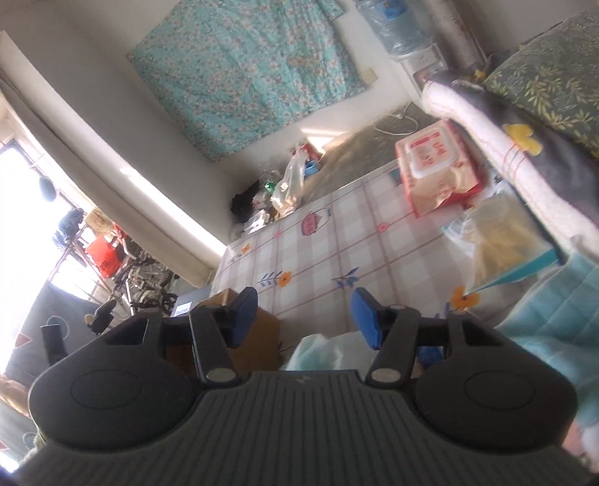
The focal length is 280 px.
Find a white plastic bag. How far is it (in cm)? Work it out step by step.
Pixel: (288, 193)
Edges: (278, 213), (308, 154)
Span in pixels = √((308 − 278)² + (213 − 154)²) = 66 px
True span ≈ 41.8 cm
Depth = focal length × true span / span in pixels = 280 × 41.8 / 66 = 177.3 cm
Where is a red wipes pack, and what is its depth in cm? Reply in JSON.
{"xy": [437, 169], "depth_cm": 38.7}
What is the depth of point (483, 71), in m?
0.41
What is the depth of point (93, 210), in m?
2.35
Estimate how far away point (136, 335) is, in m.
0.07
